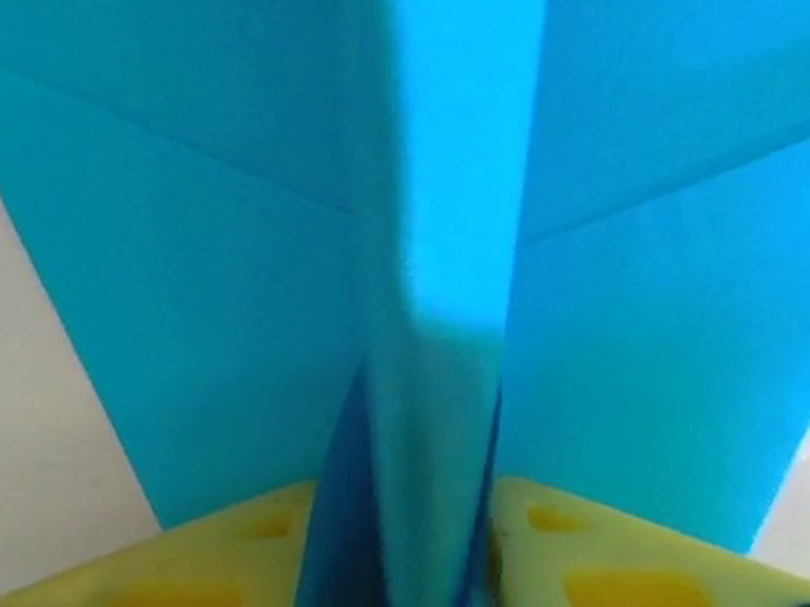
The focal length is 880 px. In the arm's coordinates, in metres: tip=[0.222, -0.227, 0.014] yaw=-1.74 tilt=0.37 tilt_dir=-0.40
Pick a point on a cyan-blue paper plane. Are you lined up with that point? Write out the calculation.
Cyan-blue paper plane: pixel (253, 27)
Where the gripper would land: (410, 521)
Gap right in the picture ≈ -0.014 m
Gap up in the picture ≈ 0.051 m
Picture right, in the arm's axes = (cos(yaw), sin(yaw)) = (cos(-1.74), sin(-1.74)) = (-0.168, -0.986)
Picture up, in the arm's axes = (-sin(yaw), cos(yaw)) = (0.986, -0.168)
Move = gap right × picture right + gap up × picture up = -0.014 × (-0.168, -0.986) + 0.051 × (0.986, -0.168) = (0.053, 0.005) m
Target = tip + move = (0.222, -0.227) + (0.053, 0.005) = (0.275, -0.222) m
Distance to move = √(0.053² + 0.005²) = 0.053 m
Lined up (within 0.02 m)? 0.053 ≥ 0.02, so no
